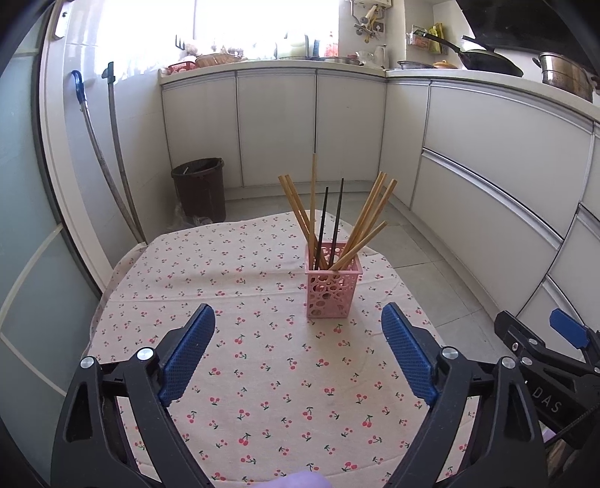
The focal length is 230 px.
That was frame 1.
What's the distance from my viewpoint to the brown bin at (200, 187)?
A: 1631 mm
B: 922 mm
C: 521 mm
B
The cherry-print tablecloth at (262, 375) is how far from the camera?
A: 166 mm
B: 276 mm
B
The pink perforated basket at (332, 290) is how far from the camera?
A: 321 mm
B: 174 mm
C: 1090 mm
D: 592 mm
A
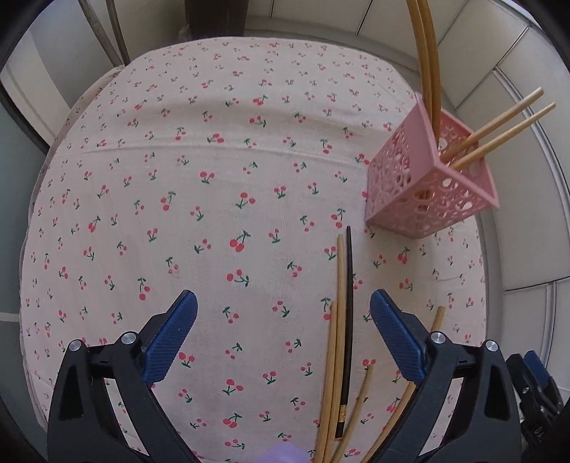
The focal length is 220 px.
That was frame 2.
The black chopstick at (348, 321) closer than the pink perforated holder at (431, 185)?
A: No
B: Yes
A
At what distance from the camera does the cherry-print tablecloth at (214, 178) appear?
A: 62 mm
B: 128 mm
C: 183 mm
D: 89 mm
C
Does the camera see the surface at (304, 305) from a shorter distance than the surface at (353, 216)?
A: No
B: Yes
B
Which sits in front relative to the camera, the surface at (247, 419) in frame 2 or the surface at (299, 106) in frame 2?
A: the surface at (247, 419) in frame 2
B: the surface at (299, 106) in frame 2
A
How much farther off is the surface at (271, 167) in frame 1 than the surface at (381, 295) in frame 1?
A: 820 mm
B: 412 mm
A
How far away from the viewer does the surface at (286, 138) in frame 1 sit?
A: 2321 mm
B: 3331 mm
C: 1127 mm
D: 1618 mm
C
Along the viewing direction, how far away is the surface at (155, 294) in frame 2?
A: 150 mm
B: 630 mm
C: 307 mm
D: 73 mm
A
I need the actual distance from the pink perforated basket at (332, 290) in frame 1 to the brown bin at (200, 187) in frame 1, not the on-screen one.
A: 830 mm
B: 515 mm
A
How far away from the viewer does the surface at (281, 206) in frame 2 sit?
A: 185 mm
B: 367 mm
A
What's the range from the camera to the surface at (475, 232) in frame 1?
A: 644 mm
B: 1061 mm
A
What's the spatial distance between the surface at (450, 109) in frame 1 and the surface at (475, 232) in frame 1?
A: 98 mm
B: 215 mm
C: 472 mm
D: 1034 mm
C
